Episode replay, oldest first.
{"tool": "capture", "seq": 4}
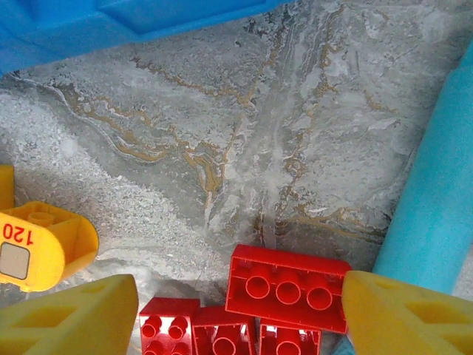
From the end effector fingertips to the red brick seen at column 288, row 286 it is 66 mm.
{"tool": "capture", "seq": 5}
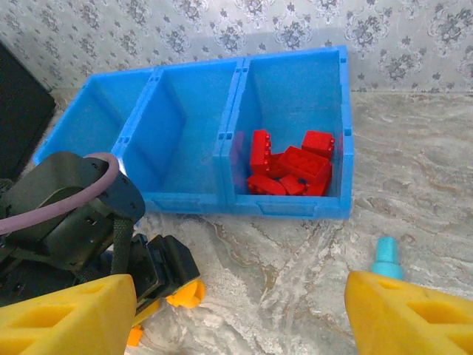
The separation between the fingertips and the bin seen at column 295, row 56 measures 411 mm.
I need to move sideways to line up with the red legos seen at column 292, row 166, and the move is 74 mm right.
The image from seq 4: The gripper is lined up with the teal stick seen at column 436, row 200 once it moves 90 mm right and 7 mm up.
